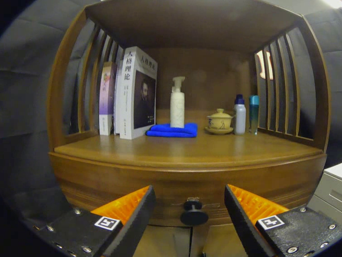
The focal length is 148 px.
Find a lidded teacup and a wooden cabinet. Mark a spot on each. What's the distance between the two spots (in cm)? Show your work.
Lidded teacup: at (219, 121), depth ≈ 42.3 cm
Wooden cabinet: at (189, 178), depth ≈ 18.9 cm
Gap across the image ≈ 12.9 cm
Depth gap = 42.3 - 18.9 = 23.4 cm
Total distance = √(gap across the image² + depth gap²) = √(12.9² + 23.4²) = 26.7 cm
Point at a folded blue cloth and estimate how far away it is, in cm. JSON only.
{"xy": [172, 130], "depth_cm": 40.3}
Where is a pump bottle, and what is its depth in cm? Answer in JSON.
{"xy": [176, 102], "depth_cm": 43.3}
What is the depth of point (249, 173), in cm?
19.3
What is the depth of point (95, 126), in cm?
35.5
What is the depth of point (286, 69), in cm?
33.6
